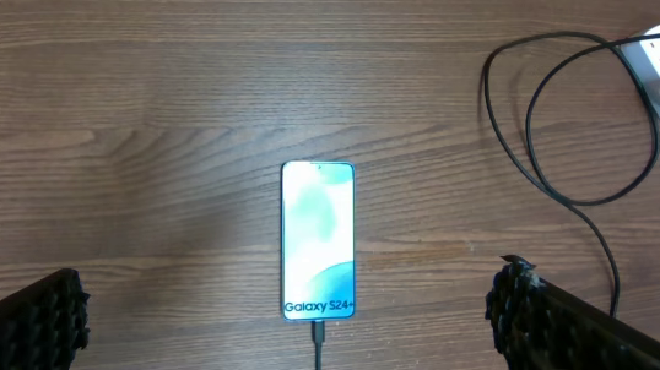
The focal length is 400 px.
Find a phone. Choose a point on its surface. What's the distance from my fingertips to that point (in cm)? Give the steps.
Where the fingertips would meet: at (272, 291), depth ≈ 9.5 cm
Phone: at (318, 181), depth ≈ 40.7 cm
Forward = object depth - fingertip depth = 40.7 - 9.5 = 31.2 cm
Right of the fingertips ≈ 4.3 cm
Down from the fingertips ≈ -0.2 cm
Straight-line distance = √(forward² + right² + down²) = √(31.2² + 4.3² + (-0.2)²) = 31.5 cm
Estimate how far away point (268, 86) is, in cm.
41.6
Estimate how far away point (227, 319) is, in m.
0.391
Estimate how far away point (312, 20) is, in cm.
43.0
